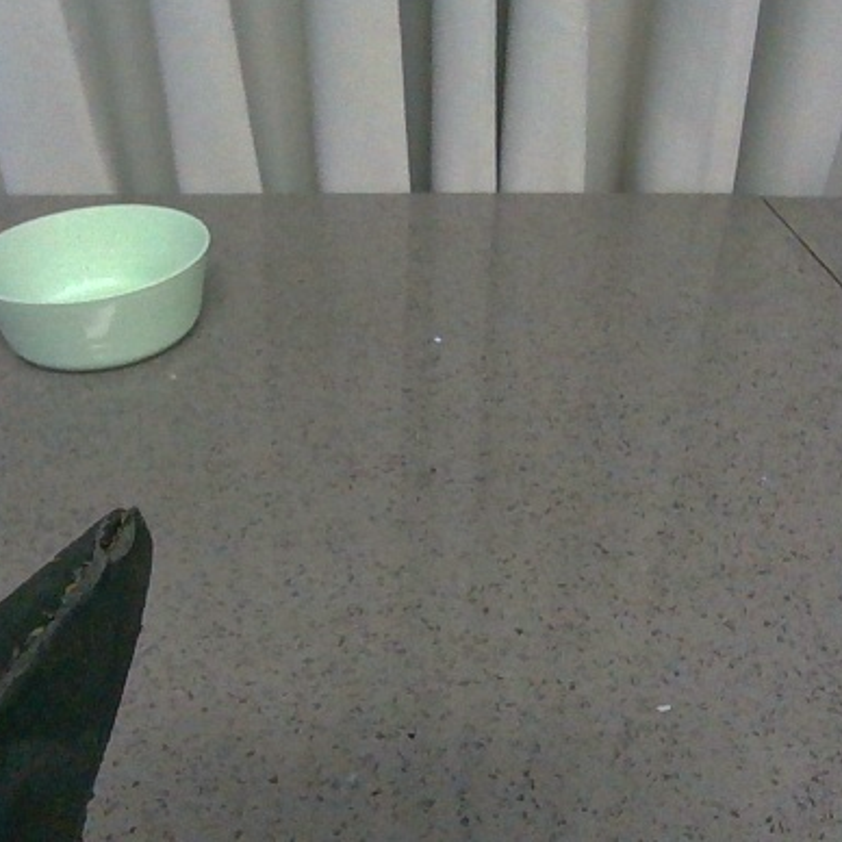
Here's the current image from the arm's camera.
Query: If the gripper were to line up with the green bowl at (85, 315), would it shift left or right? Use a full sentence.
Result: In this image, the green bowl at (85, 315) sits on the gripper's left.
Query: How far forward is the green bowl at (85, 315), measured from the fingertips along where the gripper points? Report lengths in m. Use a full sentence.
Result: Depth-wise, along the approach, the green bowl at (85, 315) lies in front of the fingers by 0.270 metres.
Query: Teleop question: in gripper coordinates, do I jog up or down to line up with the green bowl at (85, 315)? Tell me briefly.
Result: The gripper should go down.
